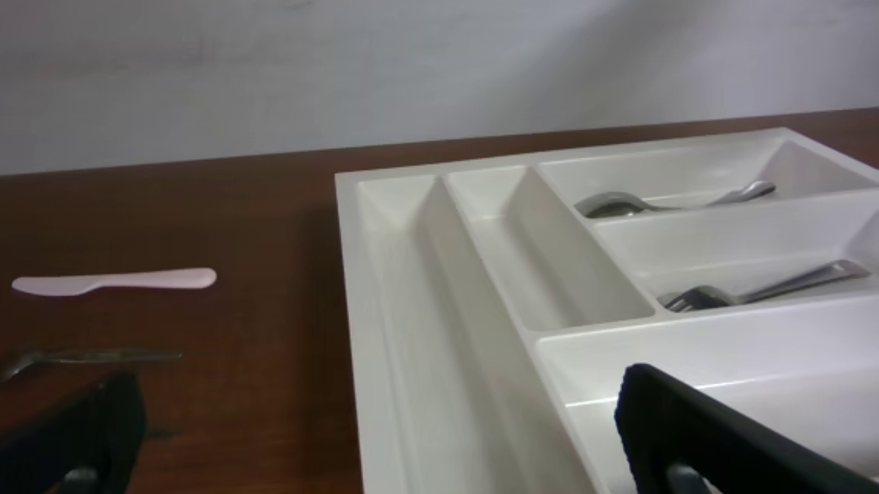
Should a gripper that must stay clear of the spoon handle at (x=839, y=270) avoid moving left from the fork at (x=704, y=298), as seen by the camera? No.
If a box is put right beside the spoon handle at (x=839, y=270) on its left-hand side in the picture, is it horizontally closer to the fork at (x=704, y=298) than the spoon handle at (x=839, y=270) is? Yes.
